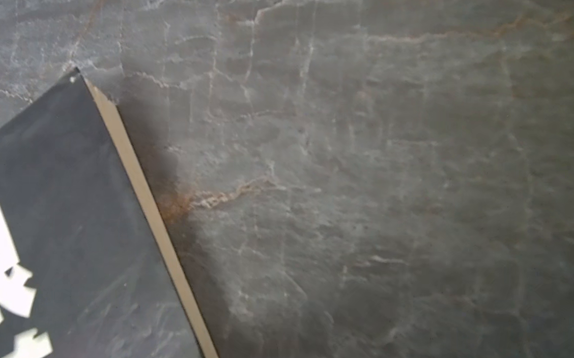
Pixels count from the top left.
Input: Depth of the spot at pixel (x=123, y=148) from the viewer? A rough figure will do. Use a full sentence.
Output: The camera's distance to the spot at pixel (x=123, y=148) comes out to 12 centimetres.
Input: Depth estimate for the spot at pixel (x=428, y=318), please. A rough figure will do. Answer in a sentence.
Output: The estimated depth of the spot at pixel (x=428, y=318) from the camera is 10 centimetres.
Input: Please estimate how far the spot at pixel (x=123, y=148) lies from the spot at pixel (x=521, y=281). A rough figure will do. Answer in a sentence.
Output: The spot at pixel (x=123, y=148) and the spot at pixel (x=521, y=281) are 13 centimetres apart.
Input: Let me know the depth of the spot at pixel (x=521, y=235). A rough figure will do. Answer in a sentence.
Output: In camera coordinates, the spot at pixel (x=521, y=235) has a depth of 10 centimetres.
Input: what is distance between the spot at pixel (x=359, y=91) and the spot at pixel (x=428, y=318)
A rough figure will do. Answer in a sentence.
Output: In the real scene, the spot at pixel (x=359, y=91) and the spot at pixel (x=428, y=318) are separated by 7 centimetres, point to point.
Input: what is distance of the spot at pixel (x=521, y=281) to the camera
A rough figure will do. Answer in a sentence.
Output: The spot at pixel (x=521, y=281) has a depth from the camera of 10 centimetres.
